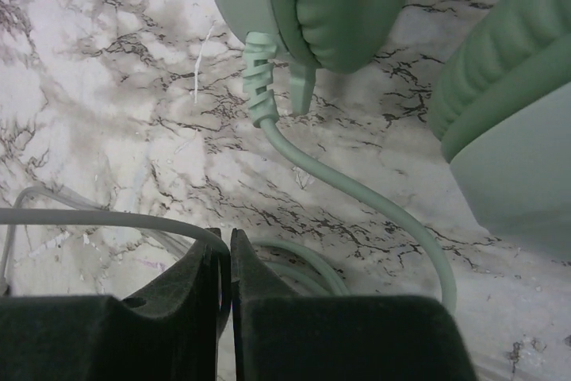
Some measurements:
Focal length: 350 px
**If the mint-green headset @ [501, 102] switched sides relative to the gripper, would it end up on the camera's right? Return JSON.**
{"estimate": "no"}

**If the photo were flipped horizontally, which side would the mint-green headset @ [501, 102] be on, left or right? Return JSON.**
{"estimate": "left"}

